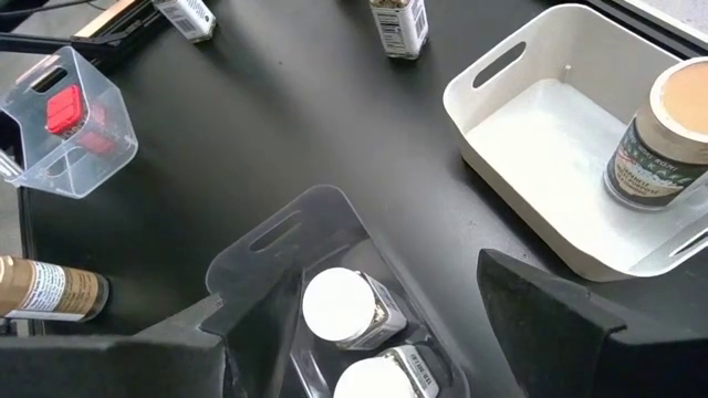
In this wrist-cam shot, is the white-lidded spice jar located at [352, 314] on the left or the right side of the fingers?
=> Left.
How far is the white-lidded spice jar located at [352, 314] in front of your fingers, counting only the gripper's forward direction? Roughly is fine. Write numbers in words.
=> Eighty-one millimetres.
